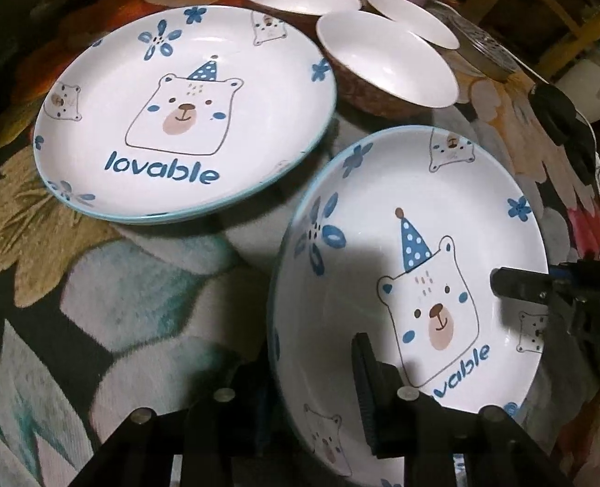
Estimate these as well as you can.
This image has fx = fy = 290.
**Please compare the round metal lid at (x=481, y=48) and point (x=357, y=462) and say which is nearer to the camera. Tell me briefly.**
Closer: point (x=357, y=462)

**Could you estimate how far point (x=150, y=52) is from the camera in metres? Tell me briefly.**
0.16 metres or so.

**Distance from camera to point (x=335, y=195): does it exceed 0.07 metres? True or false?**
True

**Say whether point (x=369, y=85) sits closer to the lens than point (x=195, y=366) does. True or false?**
False

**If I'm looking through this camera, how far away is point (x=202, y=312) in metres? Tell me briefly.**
The depth is 0.13 metres.

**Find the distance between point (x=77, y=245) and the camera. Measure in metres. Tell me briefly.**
Close to 0.13 metres.

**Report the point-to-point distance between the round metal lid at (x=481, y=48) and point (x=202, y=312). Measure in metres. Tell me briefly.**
0.46 metres

